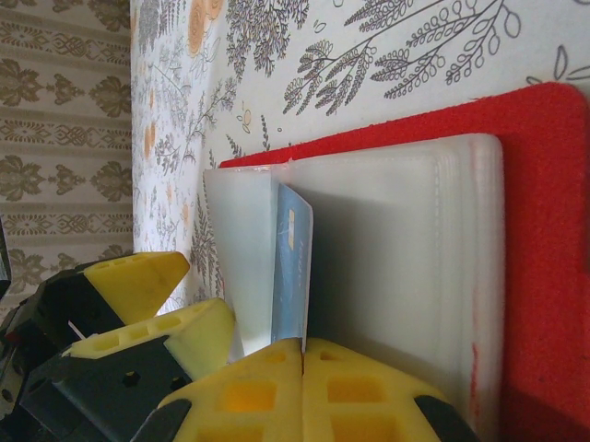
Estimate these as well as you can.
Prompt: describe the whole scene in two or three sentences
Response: A gripper with yellow fingertips is at a blue card by some clear plastic sleeves in a red holder. The holder lies on a white cloth printed with grey plants and some orange details. Patterned beige and brown fabric or wallpaper is visible in the background on the left.

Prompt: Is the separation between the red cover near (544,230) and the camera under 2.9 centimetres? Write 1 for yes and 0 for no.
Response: 0

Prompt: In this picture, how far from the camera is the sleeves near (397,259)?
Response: Around 8.1 centimetres

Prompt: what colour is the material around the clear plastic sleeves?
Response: It's red.

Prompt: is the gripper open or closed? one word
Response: Closed

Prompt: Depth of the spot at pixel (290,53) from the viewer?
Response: Around 13.3 centimetres

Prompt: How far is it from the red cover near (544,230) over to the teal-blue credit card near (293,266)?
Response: Around 6.6 centimetres

